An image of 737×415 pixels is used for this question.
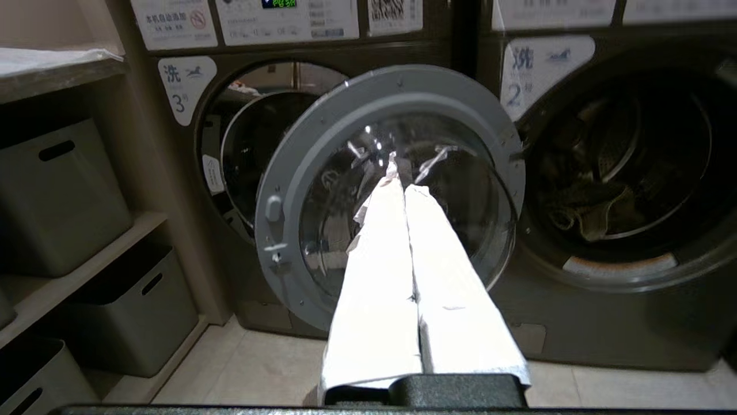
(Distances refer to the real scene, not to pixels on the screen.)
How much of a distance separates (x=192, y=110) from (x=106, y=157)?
0.830 ft

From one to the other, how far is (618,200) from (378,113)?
0.66 m

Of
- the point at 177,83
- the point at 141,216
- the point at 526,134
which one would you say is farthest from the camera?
the point at 141,216

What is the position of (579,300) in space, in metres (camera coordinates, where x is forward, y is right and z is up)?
(0.942, 0.538, -0.226)

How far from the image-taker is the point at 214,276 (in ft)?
3.92

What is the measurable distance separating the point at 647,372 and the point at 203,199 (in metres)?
1.31

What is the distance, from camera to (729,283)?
0.86 metres

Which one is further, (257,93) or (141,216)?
(141,216)

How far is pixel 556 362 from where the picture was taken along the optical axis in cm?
107.0

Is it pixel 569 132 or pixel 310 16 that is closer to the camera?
pixel 310 16

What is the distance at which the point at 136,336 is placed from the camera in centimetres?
100.8

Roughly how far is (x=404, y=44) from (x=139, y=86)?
63.2 centimetres

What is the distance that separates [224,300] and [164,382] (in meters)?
0.29

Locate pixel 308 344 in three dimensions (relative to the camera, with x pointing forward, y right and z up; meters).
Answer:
(1.215, -0.192, -0.431)

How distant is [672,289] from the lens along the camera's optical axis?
88.2 cm

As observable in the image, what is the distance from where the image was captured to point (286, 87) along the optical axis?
81.1 centimetres

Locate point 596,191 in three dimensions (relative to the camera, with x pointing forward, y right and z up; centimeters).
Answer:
(87.4, 53.8, 4.6)

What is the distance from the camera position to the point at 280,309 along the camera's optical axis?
1.18 metres

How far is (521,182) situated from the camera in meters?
0.77

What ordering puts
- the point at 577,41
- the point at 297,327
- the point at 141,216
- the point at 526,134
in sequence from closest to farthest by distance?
the point at 577,41 → the point at 526,134 → the point at 141,216 → the point at 297,327

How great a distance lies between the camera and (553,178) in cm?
86.2

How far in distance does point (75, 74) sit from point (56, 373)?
2.097 feet

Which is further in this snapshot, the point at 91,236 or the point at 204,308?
the point at 204,308
